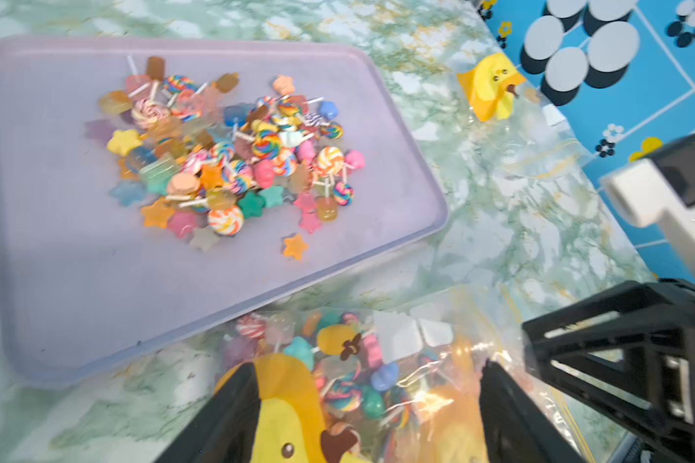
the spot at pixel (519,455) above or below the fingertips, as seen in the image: below
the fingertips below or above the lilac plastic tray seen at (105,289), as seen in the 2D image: below
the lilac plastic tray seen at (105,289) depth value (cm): 23
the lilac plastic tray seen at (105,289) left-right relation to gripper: left
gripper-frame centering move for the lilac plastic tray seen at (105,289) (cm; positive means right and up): (-18, -8)
